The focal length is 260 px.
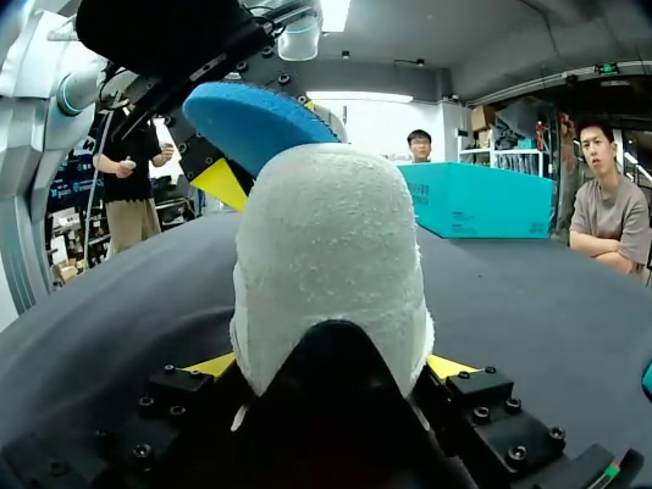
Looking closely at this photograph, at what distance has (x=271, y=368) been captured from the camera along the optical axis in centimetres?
7.2

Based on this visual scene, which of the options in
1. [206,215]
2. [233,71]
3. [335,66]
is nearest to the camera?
[233,71]

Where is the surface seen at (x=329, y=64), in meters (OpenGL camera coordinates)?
(0.037, 3.525, -4.098)

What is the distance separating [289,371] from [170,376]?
0.140 feet

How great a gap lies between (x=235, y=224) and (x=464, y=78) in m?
5.186

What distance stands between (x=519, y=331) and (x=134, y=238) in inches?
67.04

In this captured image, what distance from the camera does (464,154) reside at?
4.275 meters

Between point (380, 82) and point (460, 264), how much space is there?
5107 mm

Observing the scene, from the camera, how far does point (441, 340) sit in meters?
0.158

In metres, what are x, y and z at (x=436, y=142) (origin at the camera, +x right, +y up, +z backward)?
(2.171, 2.075, -4.495)

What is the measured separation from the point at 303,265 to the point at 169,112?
0.127 meters

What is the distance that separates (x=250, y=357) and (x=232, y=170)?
85 mm

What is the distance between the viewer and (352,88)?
13.892 feet

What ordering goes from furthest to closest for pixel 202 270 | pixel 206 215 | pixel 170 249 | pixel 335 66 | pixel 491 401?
pixel 335 66 → pixel 206 215 → pixel 170 249 → pixel 202 270 → pixel 491 401

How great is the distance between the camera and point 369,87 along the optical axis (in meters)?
4.225

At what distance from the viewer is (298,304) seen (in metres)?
0.070

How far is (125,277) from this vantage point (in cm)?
28.6

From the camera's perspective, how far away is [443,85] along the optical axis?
413.7 centimetres

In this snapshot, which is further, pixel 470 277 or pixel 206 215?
pixel 206 215

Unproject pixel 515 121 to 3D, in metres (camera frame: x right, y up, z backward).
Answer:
(2.427, 1.660, -2.368)

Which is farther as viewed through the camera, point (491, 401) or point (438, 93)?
point (438, 93)

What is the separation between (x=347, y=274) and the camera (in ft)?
0.227

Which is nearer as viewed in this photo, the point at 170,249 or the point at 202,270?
the point at 202,270
